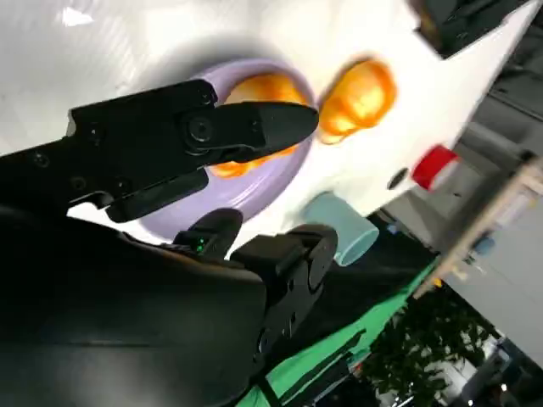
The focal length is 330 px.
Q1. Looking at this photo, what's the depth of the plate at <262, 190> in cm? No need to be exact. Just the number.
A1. 38

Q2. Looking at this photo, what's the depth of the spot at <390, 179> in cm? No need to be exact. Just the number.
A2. 64

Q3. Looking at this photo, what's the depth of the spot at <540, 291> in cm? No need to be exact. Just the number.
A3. 189

